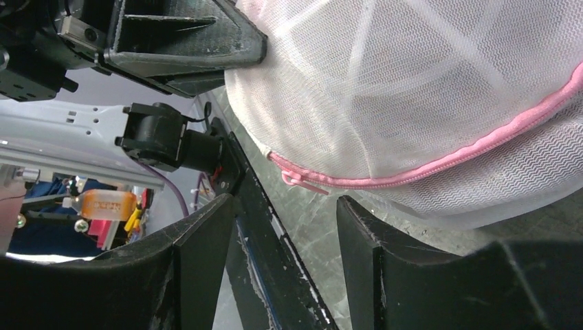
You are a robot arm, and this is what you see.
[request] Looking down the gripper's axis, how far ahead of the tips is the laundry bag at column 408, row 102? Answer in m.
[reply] 0.012 metres
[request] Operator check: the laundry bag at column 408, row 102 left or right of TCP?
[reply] Right
